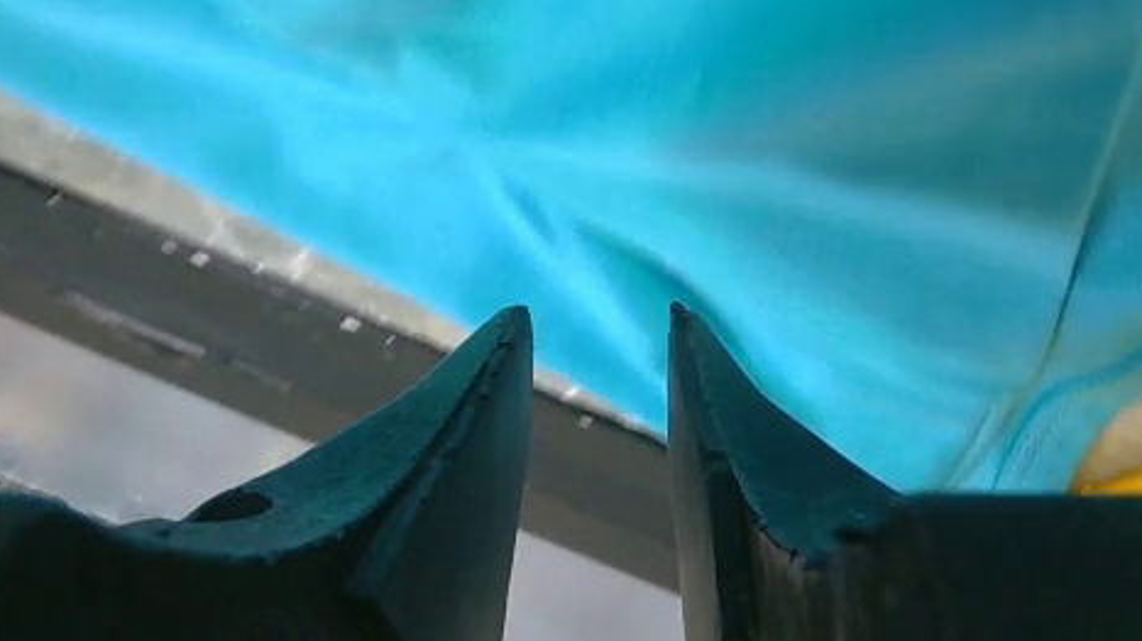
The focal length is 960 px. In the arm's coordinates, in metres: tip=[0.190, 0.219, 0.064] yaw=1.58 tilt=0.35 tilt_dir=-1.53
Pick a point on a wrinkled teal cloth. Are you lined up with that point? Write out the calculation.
Wrinkled teal cloth: at (891, 6)
Where the gripper would land: (691, 127)
Gap right in the picture: about 0.029 m
Gap up in the picture: about 0.034 m
Picture right, in the arm's axes = (cos(yaw), sin(yaw)) = (cos(1.58), sin(1.58)) = (-0.009, 1.000)
Picture up, in the arm's axes = (-sin(yaw), cos(yaw)) = (-1.000, -0.009)
Move = gap right * picture right + gap up * picture up = 0.029 * (-0.009, 1.000) + 0.034 * (-1.000, -0.009) = (-0.034, 0.029) m
Goal = tip + move = (0.190, 0.219) + (-0.034, 0.029) = (0.156, 0.248) m
Length of the move = sqrt((-0.034)^2 + 0.029^2) = 0.045 m
Lined up (within 0.02 m)? 0.045 >= 0.02, so no
